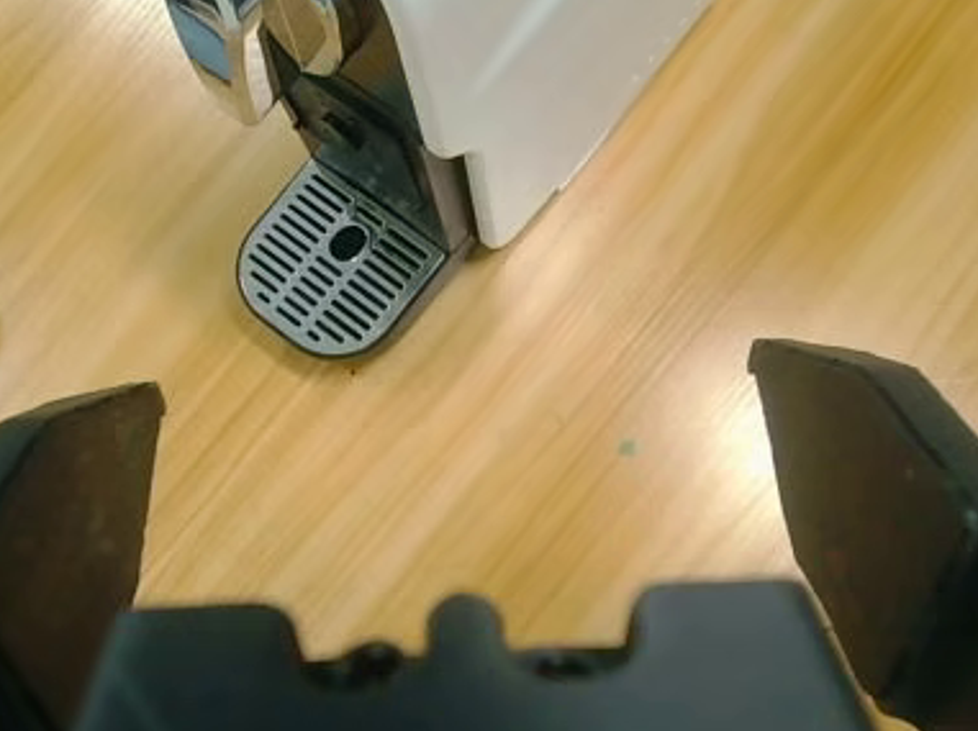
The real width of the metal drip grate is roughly 8 cm.
